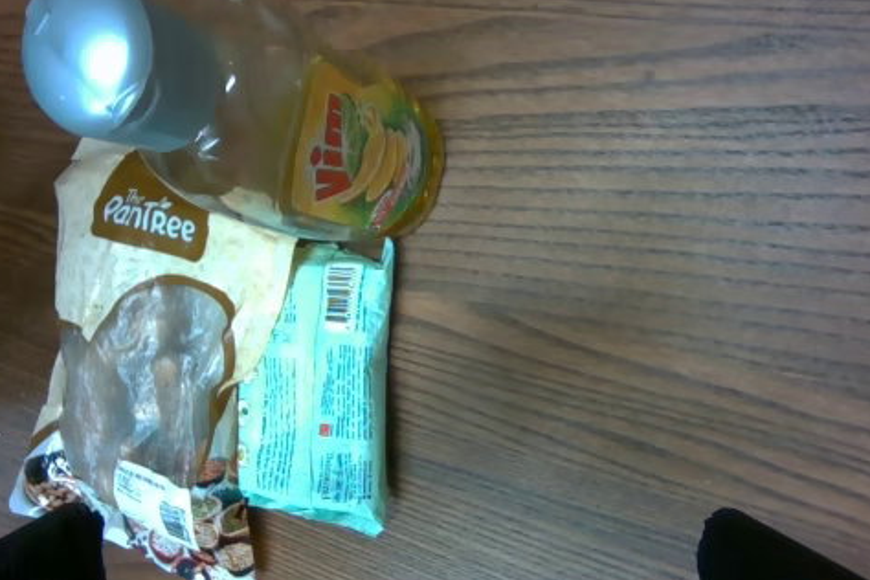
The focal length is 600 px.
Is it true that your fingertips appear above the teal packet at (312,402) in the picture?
No
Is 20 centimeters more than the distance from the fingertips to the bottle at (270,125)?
Yes
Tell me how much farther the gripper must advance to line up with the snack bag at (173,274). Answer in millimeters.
185 millimeters
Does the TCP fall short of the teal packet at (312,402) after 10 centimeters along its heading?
Yes
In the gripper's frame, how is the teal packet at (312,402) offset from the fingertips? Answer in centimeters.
4.6 centimeters to the left, 7.2 centimeters down and 15.2 centimeters forward
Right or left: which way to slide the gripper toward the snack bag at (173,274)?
Left
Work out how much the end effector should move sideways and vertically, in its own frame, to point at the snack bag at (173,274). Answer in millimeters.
112 millimeters to the left and 24 millimeters down
